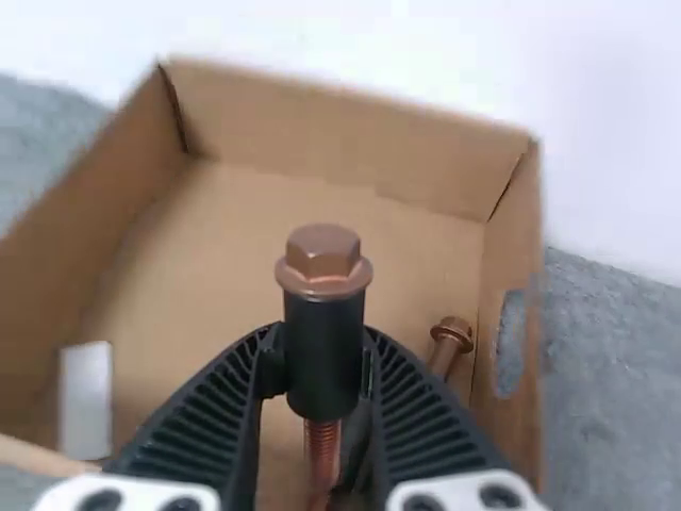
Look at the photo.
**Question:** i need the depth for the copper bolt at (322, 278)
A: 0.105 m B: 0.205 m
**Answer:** A: 0.105 m

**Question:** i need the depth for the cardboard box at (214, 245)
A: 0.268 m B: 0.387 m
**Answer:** A: 0.268 m

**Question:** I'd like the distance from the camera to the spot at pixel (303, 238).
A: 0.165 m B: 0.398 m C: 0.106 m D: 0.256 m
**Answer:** C: 0.106 m

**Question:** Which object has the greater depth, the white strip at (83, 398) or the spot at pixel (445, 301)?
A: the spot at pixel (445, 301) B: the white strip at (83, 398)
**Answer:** A: the spot at pixel (445, 301)

